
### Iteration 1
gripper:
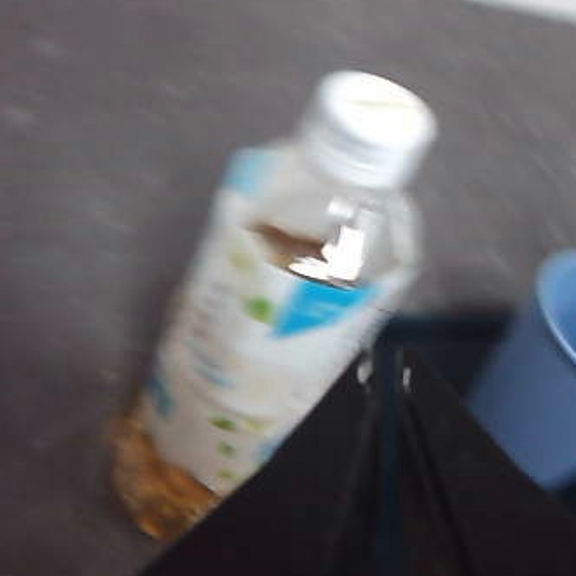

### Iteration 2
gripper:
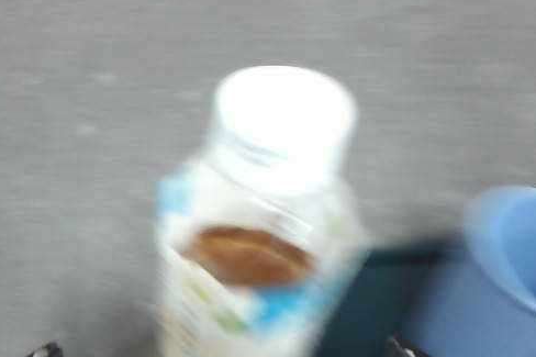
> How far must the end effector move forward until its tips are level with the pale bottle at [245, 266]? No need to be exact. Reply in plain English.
In the gripper's forward direction, the gap from the tips to the pale bottle at [245, 266] measures 28 millimeters.
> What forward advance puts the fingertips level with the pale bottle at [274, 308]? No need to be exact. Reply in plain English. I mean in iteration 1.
Along the tool axis, the pale bottle at [274, 308] sits beyond the tool tip by 95 millimeters.
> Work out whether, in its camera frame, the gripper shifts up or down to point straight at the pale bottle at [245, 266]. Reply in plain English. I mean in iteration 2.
To aim directly at the pale bottle at [245, 266], the end effector must shift, in its own camera frame, up.
